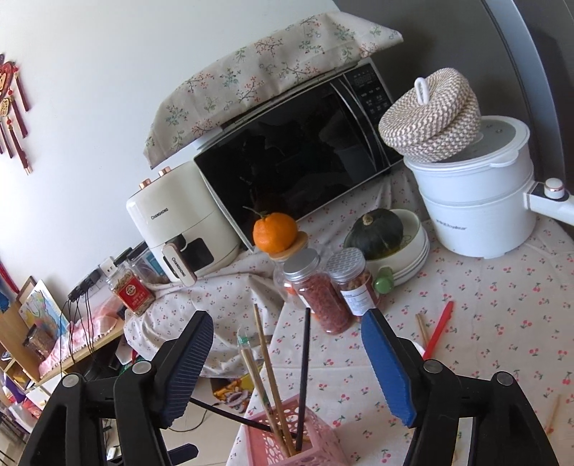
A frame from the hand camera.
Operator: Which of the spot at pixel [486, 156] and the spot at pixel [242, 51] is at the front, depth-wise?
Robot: The spot at pixel [486, 156]
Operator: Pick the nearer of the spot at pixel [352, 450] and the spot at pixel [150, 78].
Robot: The spot at pixel [352, 450]
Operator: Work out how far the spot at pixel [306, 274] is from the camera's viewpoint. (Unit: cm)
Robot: Approx. 37.7 centimetres
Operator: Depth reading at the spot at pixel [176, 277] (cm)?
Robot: Approx. 68.7 centimetres
